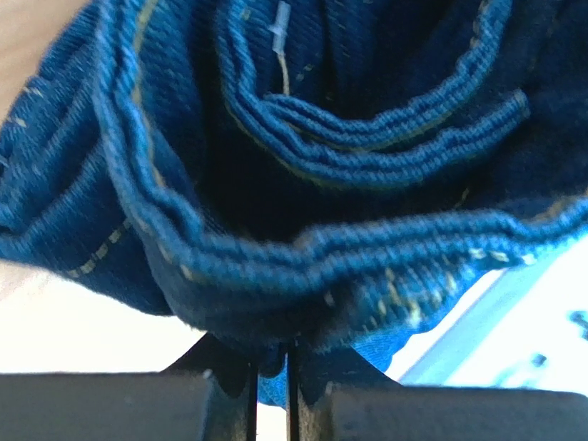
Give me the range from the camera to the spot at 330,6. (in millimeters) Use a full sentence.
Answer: The spot at 330,6 lies at roughly 100mm from the camera.
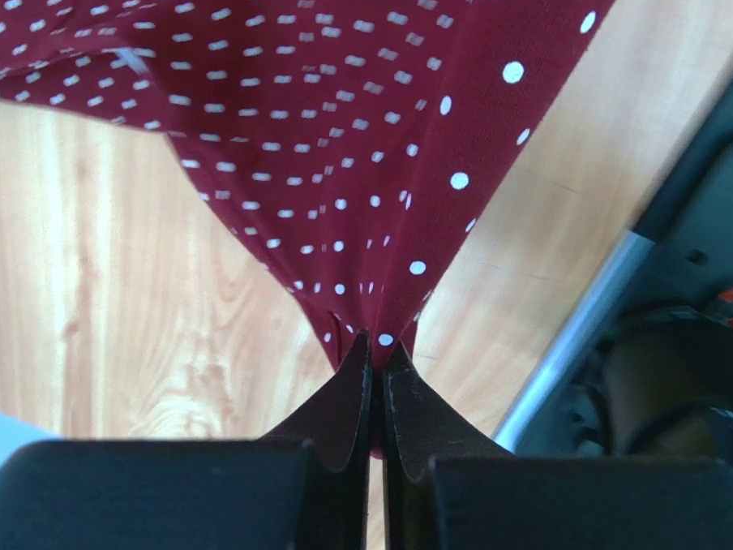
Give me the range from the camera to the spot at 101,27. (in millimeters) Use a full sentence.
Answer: The spot at 101,27 lies at roughly 218mm from the camera.
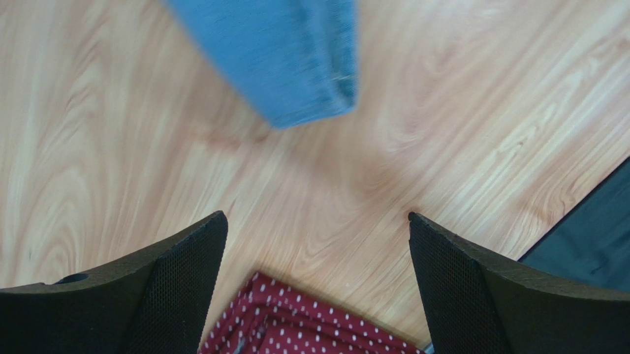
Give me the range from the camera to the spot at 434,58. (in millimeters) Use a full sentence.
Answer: The spot at 434,58 lies at roughly 223mm from the camera.
